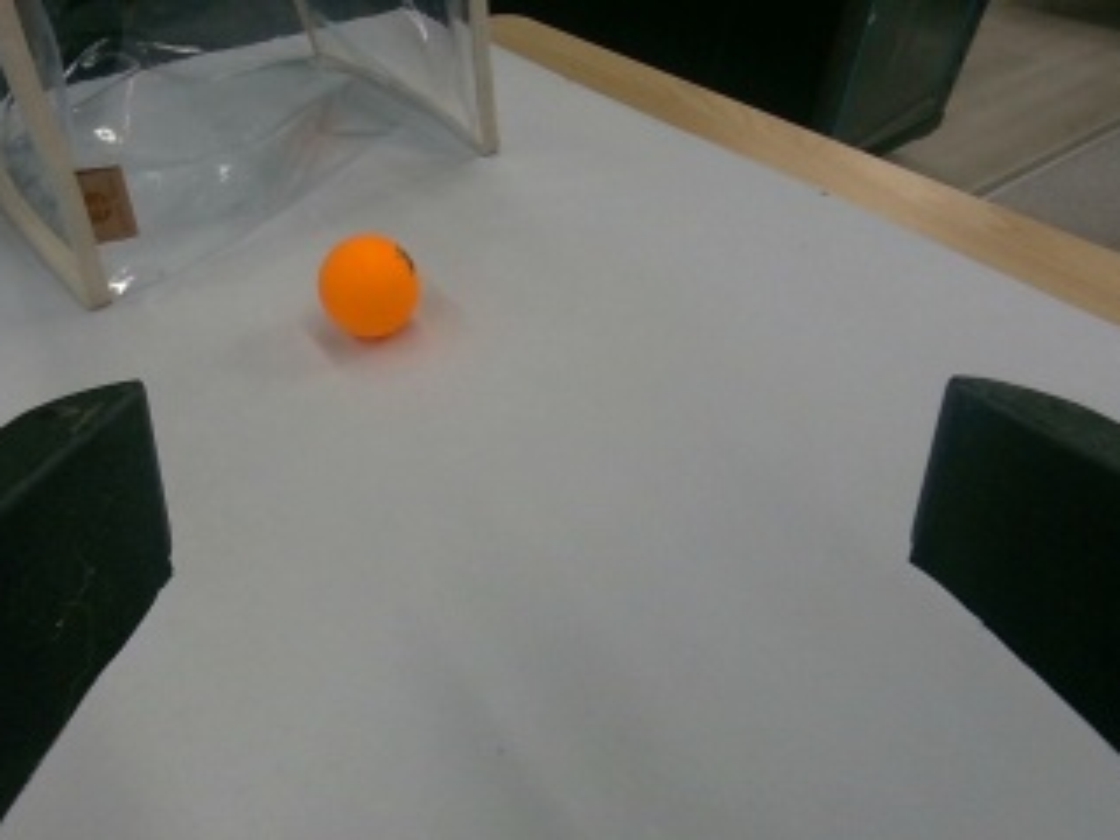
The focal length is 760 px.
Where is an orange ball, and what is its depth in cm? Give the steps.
Position in the image: (365, 278)
Edge pixels: (369, 236), (369, 337)
Size in the image = 337 − 236 = 101 px
Actual size ≈ 3.9 cm
Distance = focal length × actual size / size in the image = 760 × 3.9 / 101 = 29.3 cm
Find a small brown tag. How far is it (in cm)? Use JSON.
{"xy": [103, 183], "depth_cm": 30.8}
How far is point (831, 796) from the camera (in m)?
0.182
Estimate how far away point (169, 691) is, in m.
0.205
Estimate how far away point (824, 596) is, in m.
0.221
